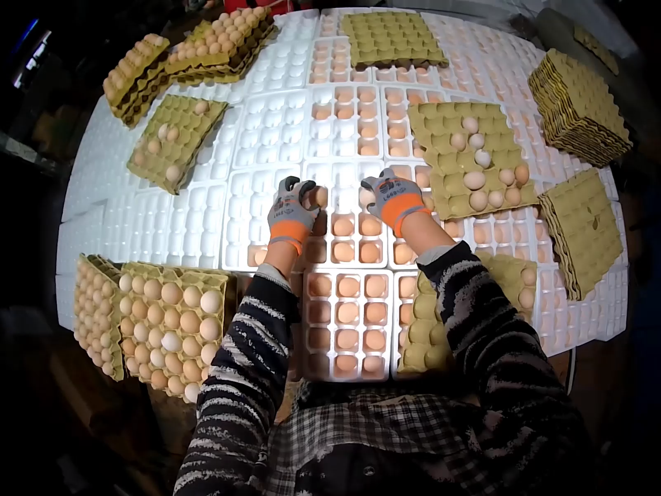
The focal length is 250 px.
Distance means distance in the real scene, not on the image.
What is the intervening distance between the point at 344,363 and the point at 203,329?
0.310 metres

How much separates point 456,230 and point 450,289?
25.4 cm

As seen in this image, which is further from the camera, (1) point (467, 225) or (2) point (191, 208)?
(2) point (191, 208)

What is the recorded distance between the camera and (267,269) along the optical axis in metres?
0.390

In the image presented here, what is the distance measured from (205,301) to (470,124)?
26.57 inches

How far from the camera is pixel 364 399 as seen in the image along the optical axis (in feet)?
1.275

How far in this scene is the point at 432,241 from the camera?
36.8cm

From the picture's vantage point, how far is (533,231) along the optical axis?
0.477 meters

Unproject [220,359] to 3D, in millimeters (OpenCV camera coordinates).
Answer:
(-156, 155, 307)

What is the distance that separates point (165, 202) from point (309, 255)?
44.0 cm

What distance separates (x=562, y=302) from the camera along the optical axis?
454 millimetres

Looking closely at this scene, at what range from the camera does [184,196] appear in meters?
0.577

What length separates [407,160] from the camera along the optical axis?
1.750 ft

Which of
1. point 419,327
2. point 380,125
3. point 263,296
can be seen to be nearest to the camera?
point 263,296

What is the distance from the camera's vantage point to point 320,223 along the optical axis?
0.551m

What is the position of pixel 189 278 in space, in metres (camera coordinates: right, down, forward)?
(-0.271, 0.057, 0.428)

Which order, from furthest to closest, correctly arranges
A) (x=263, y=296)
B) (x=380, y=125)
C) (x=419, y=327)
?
(x=380, y=125) > (x=419, y=327) > (x=263, y=296)

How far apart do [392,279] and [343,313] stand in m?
0.130

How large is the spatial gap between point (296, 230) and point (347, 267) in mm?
141

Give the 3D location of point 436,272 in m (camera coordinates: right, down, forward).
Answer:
(0.158, 0.037, 0.357)

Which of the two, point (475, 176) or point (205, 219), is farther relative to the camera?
point (205, 219)

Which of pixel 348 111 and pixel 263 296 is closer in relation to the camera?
pixel 263 296

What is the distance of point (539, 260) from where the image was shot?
478 mm
